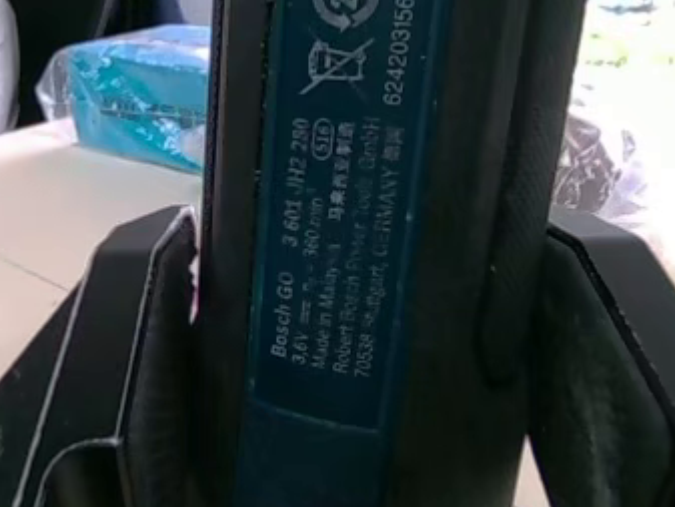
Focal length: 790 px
### From this vantage point, how far off is point (95, 419)?
6.0 cm

### At what distance from the camera does point (237, 285) appear?
7.4 cm

### distance camera point (529, 247)
7.4 cm

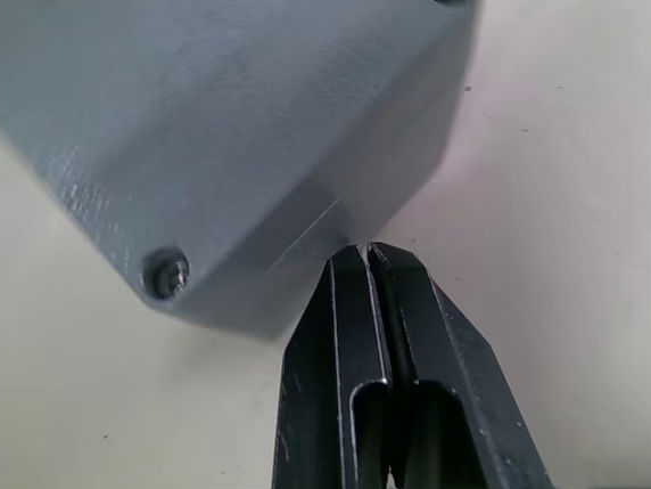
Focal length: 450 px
### From this vantage point, how far off is point (172, 56)?
7.1 cm

### At what distance from the camera does point (247, 140) appear?
6.6 cm

### distance camera point (275, 206)
6.4 cm

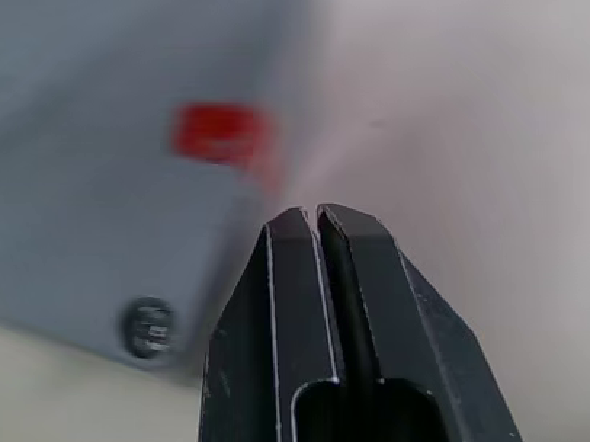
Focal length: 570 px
### From this vantage point, how far off is point (21, 266)?
8.3 cm

### At what distance from the camera does point (382, 351) appear?
6.3 cm

### distance camera point (265, 282)
7.2 cm

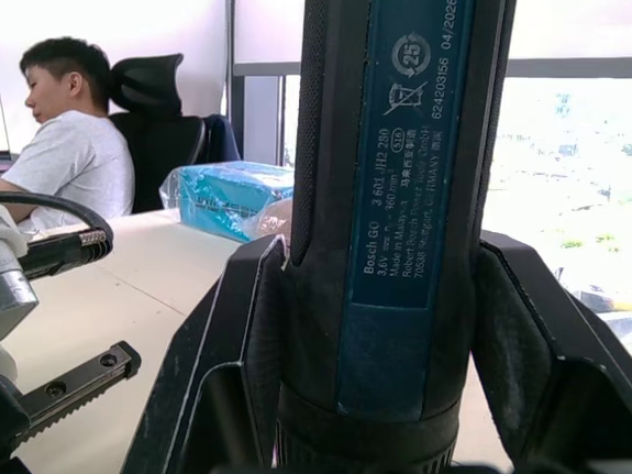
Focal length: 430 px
### From this vantage point, how far off is point (310, 79)?
6.9 cm

### At what distance from the camera does point (402, 365) appear?
7.6 cm

### distance camera point (44, 62)
103.4 cm

